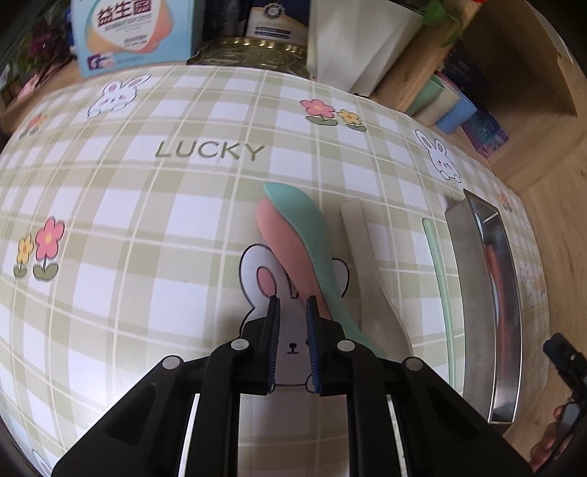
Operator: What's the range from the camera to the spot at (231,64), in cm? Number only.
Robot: 27.9
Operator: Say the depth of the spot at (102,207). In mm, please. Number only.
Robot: 124
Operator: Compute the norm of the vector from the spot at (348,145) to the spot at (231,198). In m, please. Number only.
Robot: 0.134
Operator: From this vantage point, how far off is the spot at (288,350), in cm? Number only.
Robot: 12.4
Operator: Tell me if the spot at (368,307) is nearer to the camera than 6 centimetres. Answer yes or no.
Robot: no
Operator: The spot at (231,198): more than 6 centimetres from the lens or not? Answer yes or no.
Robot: yes
